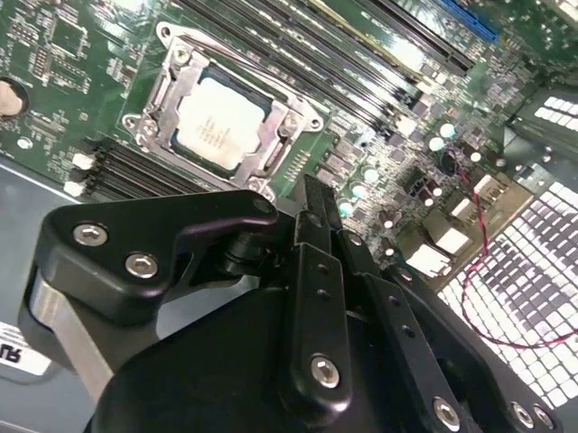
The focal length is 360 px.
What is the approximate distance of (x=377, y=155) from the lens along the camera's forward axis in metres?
0.222

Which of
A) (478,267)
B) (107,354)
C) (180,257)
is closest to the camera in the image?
(107,354)

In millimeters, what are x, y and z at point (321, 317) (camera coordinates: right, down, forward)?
(7, 21, 75)

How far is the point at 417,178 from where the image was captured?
0.226 metres

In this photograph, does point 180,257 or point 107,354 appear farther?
point 180,257

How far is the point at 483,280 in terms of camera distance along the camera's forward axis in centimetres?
19.8

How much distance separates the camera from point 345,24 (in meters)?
0.187

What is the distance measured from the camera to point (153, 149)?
8.62 inches

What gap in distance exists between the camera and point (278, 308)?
0.268 ft

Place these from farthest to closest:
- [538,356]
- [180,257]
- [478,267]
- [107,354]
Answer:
[478,267], [538,356], [180,257], [107,354]

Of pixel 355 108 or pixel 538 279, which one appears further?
pixel 355 108

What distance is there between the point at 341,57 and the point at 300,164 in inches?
2.62

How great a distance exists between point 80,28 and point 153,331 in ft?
0.631

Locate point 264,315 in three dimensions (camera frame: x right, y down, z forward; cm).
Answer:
(-0.5, 2.2, 7.8)

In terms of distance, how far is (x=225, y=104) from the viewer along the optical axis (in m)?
0.201

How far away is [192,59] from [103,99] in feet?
0.203

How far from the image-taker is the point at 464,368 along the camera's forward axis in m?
0.092

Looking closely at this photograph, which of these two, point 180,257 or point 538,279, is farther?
point 538,279

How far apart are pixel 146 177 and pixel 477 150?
20.8cm

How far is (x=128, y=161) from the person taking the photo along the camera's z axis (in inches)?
8.82

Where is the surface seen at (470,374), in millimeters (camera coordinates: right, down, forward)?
(46, 41, 90)

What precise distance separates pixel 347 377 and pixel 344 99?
0.171 metres

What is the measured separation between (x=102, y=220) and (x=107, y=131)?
0.549 feet
